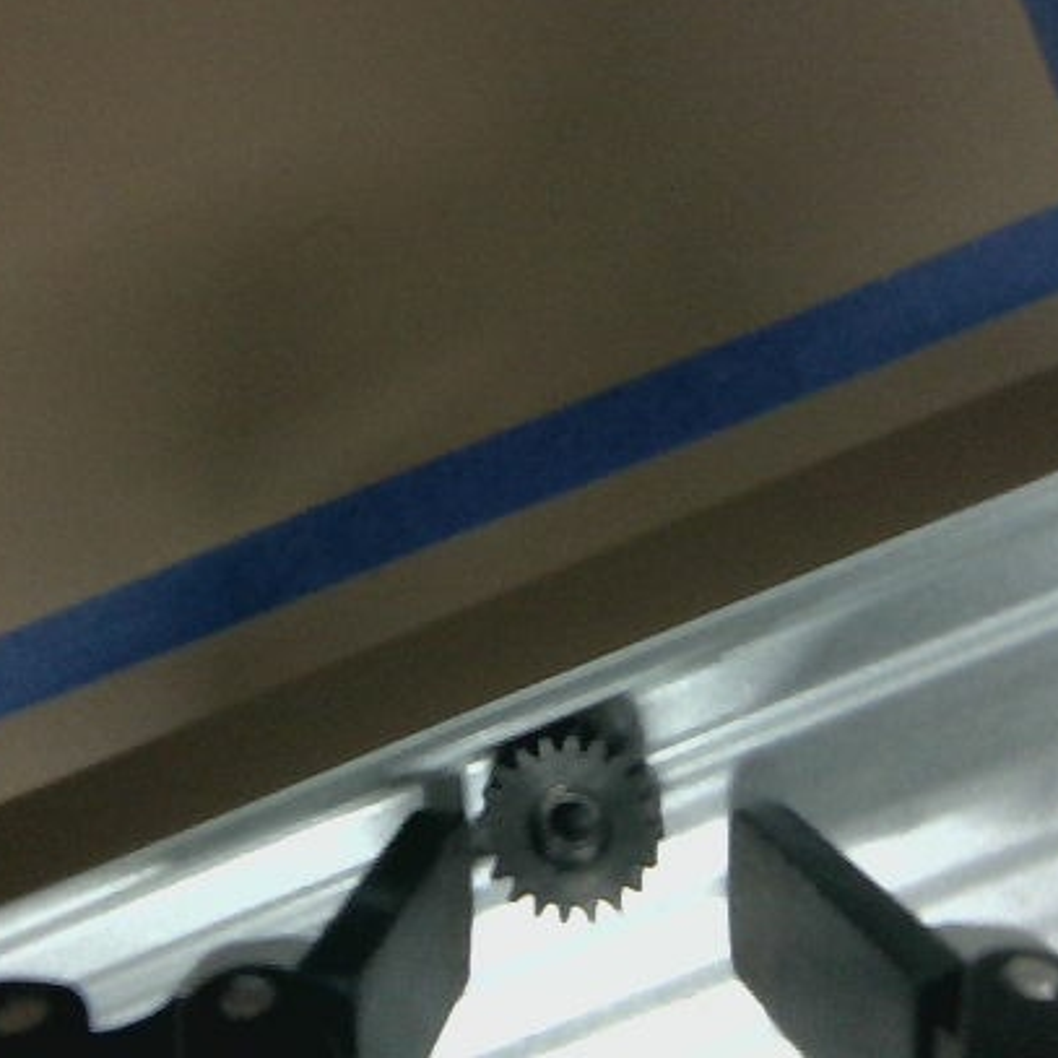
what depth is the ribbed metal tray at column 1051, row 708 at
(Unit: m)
~0.152m
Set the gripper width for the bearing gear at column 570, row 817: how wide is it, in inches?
~0.9in
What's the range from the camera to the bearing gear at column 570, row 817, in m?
~0.146m
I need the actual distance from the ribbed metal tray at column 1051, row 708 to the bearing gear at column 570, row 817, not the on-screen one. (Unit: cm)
~6.2cm
